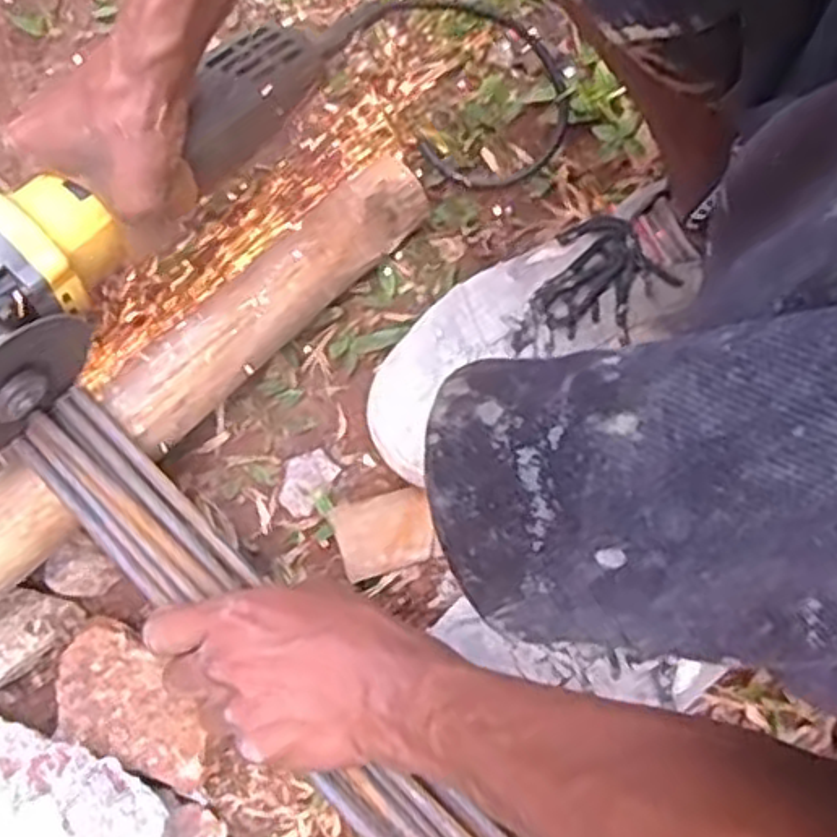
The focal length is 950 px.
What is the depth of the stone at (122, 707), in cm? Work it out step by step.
Opposite edges: (57, 666), (208, 737)
True span ≈ 8.7 cm
Span in the image = √((208 - 57)² + (737 - 666)²) = 167 px
Depth = focal length × true span / span in the image = 950 × 8.7 / 167 = 49.5 cm
